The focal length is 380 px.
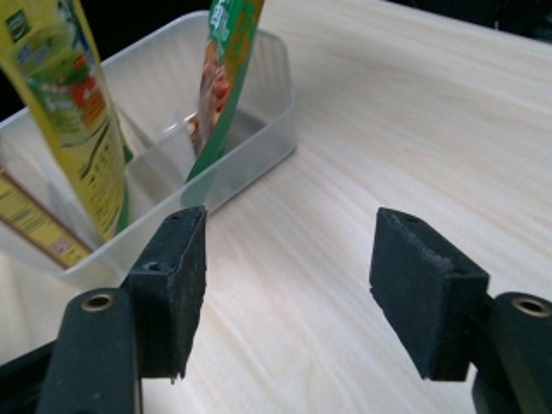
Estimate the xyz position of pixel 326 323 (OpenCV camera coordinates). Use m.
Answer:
(0.031, 0.072, 0.234)

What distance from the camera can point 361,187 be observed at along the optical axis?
11.64 inches

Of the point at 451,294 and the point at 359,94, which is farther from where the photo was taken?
the point at 359,94

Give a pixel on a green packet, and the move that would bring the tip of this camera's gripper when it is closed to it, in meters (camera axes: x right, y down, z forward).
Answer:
[228, 78], offset (-0.032, -0.087, 0.120)

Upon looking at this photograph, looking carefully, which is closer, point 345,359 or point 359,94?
point 345,359

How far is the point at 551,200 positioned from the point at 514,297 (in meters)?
0.232

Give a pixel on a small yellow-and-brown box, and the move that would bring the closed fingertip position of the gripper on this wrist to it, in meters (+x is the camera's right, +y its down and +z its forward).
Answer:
(9,195), offset (-0.154, -0.013, 0.091)

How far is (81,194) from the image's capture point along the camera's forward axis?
0.225m

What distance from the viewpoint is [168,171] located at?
1.143 feet

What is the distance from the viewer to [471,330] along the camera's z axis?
0.244 feet

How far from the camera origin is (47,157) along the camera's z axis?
13.08 inches

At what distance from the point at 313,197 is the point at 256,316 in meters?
0.104

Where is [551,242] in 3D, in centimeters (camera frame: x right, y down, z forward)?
(16.9, 2.2, 24.0)

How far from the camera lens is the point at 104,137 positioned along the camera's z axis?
0.253 m

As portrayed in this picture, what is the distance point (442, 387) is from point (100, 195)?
0.232 metres

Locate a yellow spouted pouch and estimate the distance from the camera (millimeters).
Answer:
(61, 95), 201 millimeters

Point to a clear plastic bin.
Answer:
(268, 130)

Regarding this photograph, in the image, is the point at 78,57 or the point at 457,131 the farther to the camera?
the point at 457,131

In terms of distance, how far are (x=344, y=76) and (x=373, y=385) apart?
294mm

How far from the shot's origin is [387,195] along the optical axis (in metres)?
0.285

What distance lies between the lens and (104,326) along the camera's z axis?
5.9 cm
